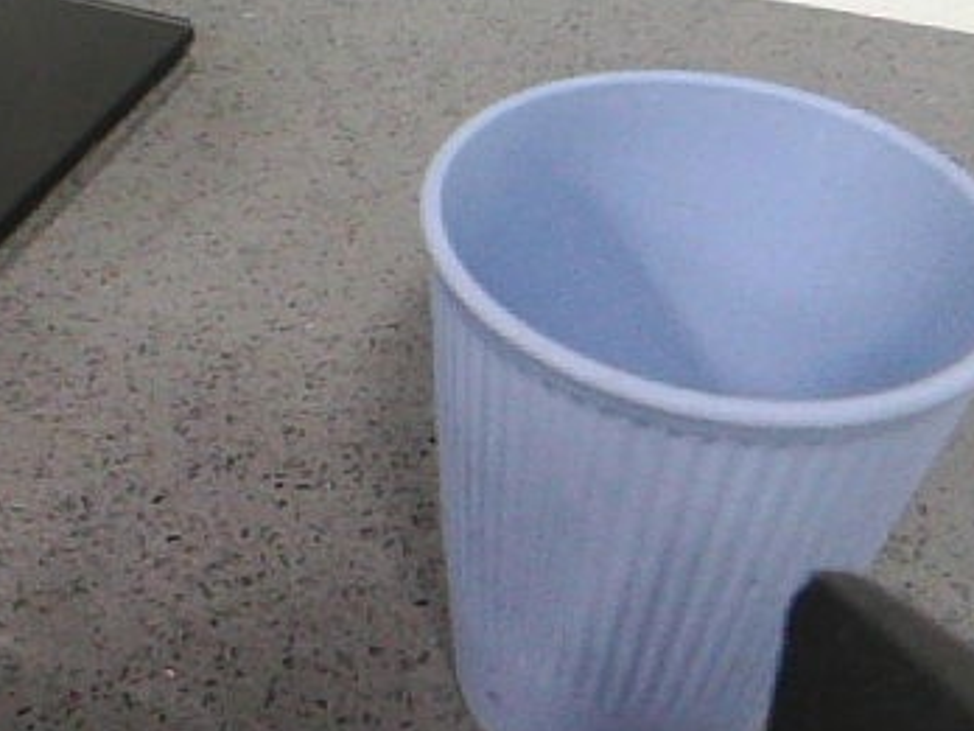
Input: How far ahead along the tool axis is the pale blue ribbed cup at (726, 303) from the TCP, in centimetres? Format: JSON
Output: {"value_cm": 12.1}
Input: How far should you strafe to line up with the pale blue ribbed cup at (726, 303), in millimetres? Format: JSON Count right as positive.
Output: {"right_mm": 76}
